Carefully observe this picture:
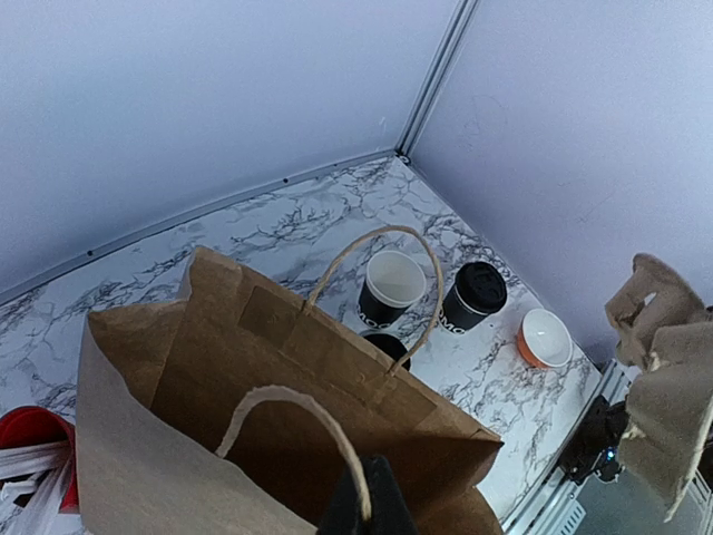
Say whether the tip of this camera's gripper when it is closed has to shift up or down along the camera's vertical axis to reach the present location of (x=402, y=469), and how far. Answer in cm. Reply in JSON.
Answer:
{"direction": "down", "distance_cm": 9.4}

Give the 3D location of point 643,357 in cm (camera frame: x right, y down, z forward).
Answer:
(17.2, 5.1, 18.3)

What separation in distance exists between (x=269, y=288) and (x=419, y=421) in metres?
0.138

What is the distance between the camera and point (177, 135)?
0.510 meters

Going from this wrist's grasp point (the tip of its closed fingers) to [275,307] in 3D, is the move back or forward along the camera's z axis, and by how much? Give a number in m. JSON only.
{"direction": "forward", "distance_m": 0.150}

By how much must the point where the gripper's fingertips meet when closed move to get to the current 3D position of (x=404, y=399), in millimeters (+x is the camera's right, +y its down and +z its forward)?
(27, 31, 152)

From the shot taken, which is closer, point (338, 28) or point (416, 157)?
point (338, 28)

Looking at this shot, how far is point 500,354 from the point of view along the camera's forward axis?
0.629 metres

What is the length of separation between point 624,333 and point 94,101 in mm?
618

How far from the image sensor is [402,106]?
0.815 meters

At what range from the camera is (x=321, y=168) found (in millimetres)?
793

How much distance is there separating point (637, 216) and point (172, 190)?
84.3cm

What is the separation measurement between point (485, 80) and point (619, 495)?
34.75 inches

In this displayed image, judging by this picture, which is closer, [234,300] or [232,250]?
[234,300]

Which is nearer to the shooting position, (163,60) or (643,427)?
(643,427)

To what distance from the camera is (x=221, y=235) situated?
0.616m

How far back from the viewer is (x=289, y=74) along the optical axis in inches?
21.89

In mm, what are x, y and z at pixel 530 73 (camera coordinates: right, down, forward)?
(330, -397, 619)

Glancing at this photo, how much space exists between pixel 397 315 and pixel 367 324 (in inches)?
2.36

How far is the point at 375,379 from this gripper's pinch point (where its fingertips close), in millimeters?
154

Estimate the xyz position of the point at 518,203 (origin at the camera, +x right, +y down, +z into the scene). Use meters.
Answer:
(0.340, -0.156, 0.769)

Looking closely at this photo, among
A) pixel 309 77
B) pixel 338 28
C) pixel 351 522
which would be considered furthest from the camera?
pixel 309 77

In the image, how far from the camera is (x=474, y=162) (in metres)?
0.814

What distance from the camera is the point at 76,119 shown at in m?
0.370

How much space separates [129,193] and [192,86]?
20.2cm

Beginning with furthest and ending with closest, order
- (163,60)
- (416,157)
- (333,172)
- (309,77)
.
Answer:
(416,157), (333,172), (309,77), (163,60)

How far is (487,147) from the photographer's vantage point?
772mm
